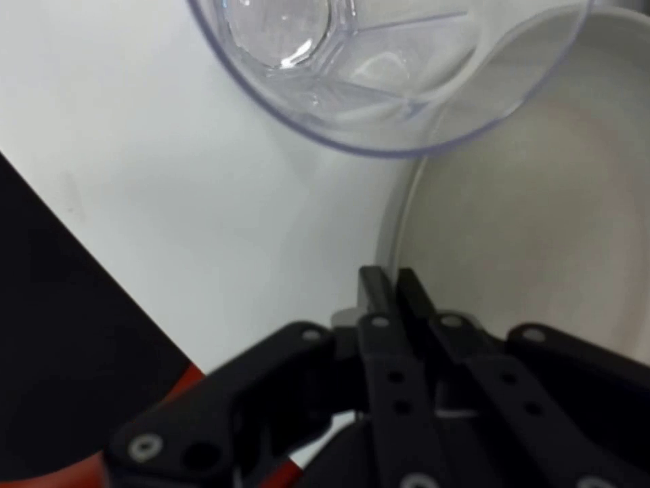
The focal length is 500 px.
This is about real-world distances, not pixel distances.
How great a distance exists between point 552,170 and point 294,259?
0.133 meters

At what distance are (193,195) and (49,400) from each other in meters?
0.477

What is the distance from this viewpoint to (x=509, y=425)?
3.40 inches

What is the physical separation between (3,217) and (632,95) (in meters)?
0.552

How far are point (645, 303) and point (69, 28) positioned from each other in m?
0.294

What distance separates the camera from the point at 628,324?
240 millimetres

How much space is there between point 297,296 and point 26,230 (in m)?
0.388

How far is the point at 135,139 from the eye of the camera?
0.779ft

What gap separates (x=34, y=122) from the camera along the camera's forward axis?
22.6 cm

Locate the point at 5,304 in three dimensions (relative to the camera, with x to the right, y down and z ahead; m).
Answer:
(-0.355, 0.067, 0.536)

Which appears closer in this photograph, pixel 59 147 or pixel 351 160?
pixel 59 147

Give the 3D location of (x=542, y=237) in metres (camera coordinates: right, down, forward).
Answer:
(0.093, -0.003, 0.218)

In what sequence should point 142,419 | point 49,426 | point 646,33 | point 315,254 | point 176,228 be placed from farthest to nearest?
point 49,426, point 315,254, point 176,228, point 646,33, point 142,419

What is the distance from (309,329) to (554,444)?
58mm

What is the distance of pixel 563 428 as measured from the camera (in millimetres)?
84

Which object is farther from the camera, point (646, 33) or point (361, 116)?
point (361, 116)

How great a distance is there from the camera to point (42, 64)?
22.0 centimetres

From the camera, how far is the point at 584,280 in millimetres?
229

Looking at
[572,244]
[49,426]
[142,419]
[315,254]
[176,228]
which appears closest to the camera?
[142,419]

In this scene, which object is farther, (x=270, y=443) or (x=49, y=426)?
(x=49, y=426)

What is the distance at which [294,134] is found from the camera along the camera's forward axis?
25.3 centimetres

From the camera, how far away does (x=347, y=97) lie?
25.4 centimetres

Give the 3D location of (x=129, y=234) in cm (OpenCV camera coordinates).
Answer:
(-10.0, -0.5, 25.0)
